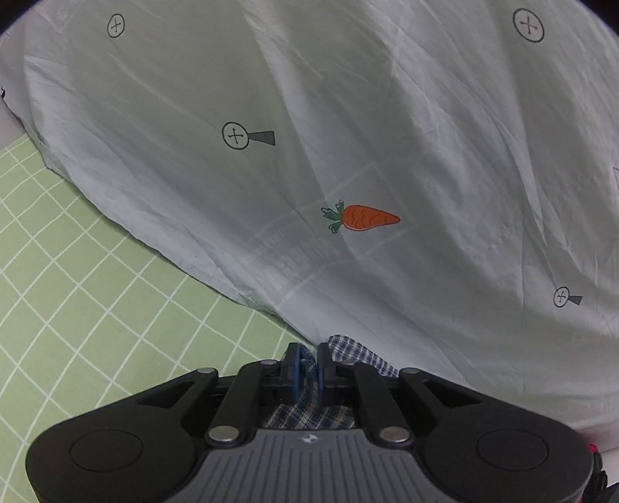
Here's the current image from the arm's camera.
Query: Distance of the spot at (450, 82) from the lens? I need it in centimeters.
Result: 17.9 centimeters
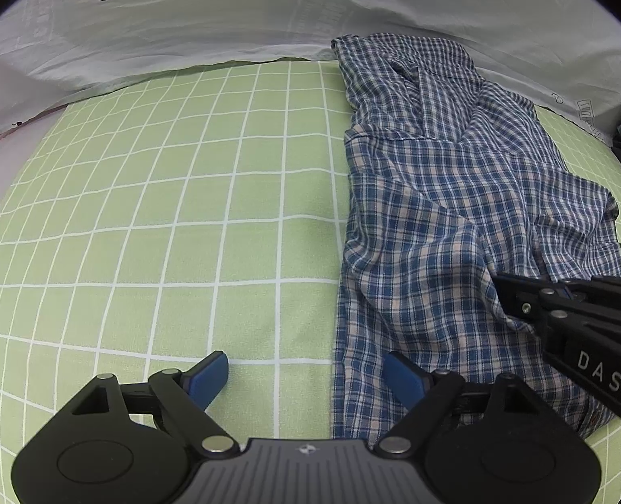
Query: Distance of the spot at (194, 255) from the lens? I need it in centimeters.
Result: 18.3 centimeters
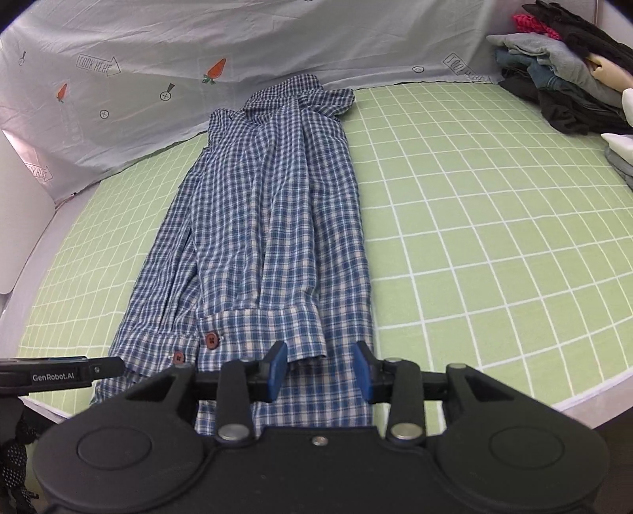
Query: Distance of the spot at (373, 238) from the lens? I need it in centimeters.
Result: 27.7 centimeters
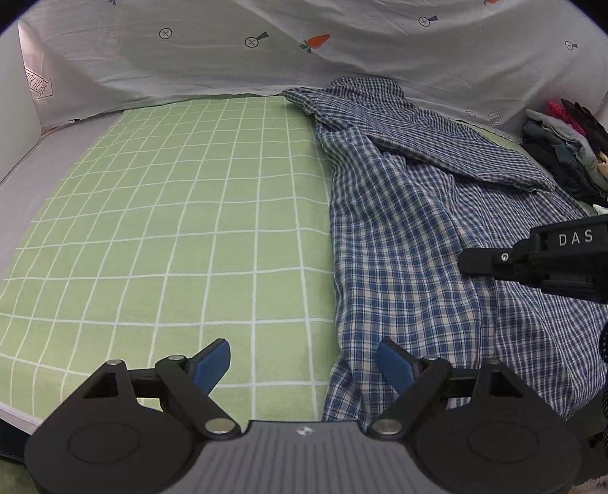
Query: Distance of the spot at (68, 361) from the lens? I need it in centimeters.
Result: 16.2 centimeters
